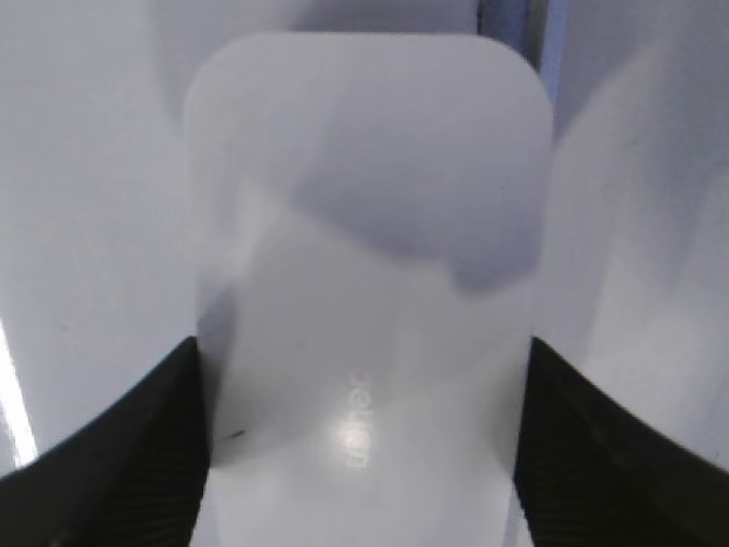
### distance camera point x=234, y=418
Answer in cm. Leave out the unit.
11.0

